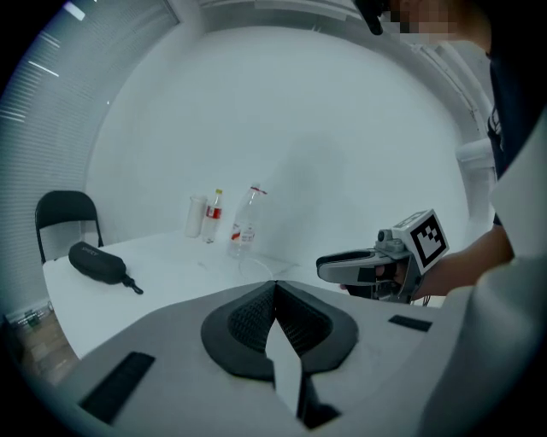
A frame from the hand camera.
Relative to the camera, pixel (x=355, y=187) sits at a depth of 54.2cm.
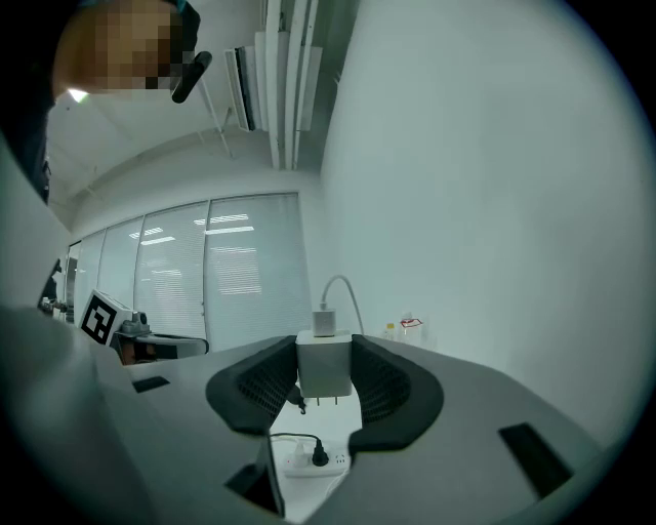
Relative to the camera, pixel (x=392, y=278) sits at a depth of 60.7cm.
